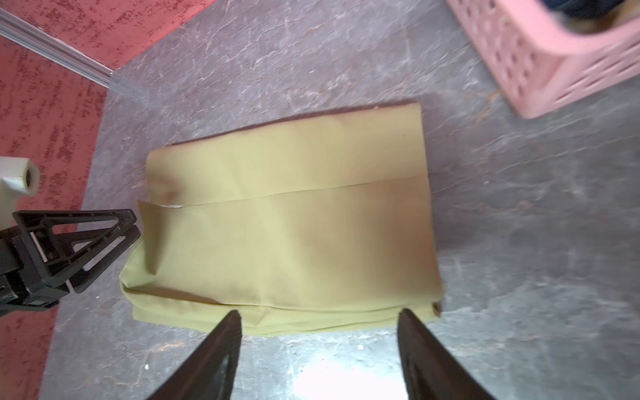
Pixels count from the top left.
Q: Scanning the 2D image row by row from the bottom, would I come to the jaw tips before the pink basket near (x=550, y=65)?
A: Yes
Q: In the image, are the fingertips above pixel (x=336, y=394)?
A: Yes
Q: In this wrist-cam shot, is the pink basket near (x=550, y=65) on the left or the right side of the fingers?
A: Right
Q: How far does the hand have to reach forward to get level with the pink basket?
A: Around 0.068 m
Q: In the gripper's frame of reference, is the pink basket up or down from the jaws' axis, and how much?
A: Up: 0.092 m
